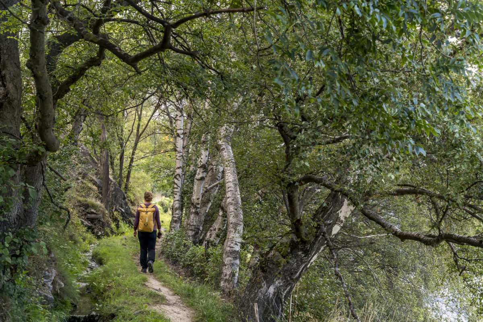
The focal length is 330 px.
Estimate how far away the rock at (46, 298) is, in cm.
630.1
